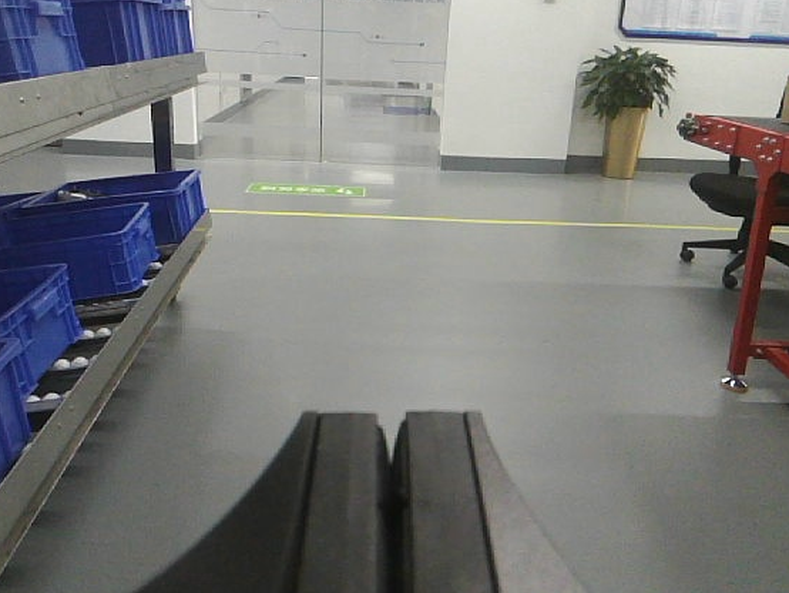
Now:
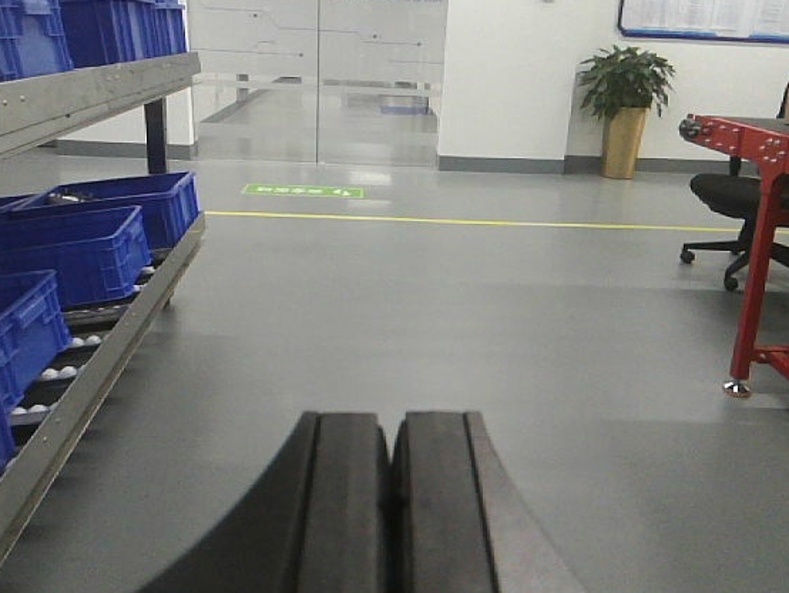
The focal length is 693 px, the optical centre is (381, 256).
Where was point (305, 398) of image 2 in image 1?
[308, 393]
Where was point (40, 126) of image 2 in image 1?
[53, 123]
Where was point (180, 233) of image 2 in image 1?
[186, 229]
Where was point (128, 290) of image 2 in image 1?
[137, 284]
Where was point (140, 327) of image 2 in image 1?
[148, 320]
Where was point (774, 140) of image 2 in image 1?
[770, 139]
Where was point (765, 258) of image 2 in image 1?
[761, 256]
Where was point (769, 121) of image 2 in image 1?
[768, 121]
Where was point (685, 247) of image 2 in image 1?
[685, 245]
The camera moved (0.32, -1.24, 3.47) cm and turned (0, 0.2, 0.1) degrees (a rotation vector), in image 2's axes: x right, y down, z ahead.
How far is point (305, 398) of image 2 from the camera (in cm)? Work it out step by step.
Same point in image 1: (308, 393)
Lens distortion: small
With the camera's turn undone = (308, 393) rotated by (0, -0.2, -0.1) degrees = (306, 393)
Parallax in y = 393 - 398 = -5 px, too small to triangulate
Estimated depth ≈ 195.7 cm
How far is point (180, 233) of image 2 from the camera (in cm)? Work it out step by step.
Same point in image 1: (186, 229)
Lens distortion: small
With the camera's turn undone = (186, 229) rotated by (0, -0.2, -0.1) degrees = (183, 229)
Parallax in y = 229 - 233 = -4 px, too small to triangulate
Estimated depth ≈ 215.1 cm
